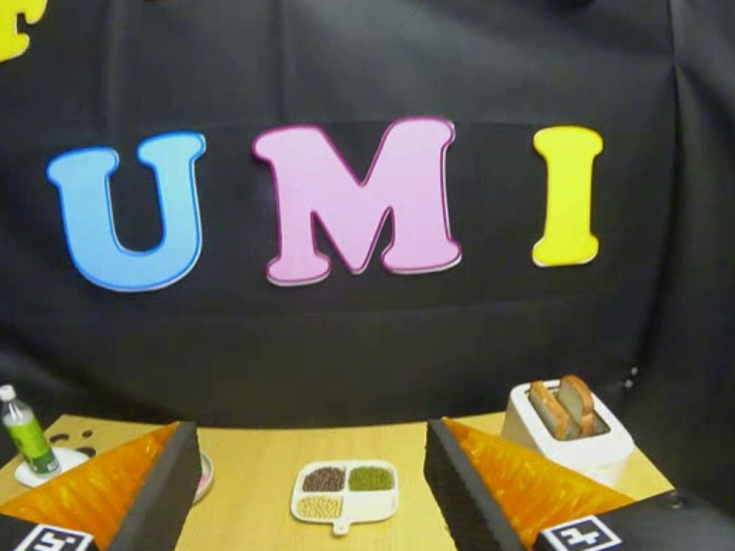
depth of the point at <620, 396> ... 102.7 cm
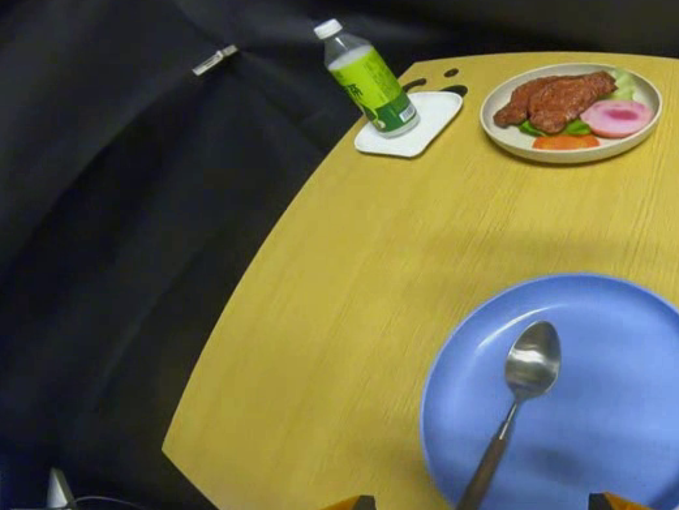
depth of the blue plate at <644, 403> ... 19.6 cm
